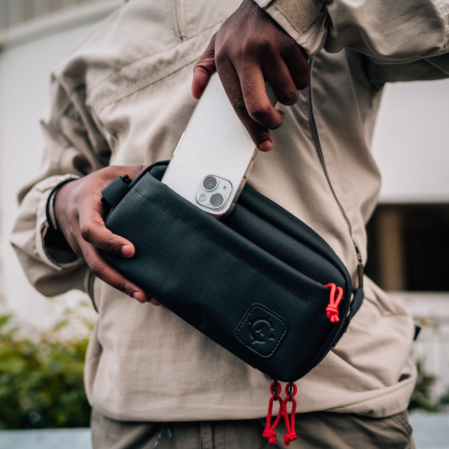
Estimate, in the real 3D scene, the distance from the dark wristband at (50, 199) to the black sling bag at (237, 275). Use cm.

Around 27.0cm

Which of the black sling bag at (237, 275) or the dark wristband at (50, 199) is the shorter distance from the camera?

The black sling bag

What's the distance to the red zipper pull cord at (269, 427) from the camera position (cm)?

Around 51.7cm

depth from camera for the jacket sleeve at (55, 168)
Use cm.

Around 73.7cm

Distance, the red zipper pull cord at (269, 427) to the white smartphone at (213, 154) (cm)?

Around 26.1cm

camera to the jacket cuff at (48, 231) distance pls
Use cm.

Around 66.3cm

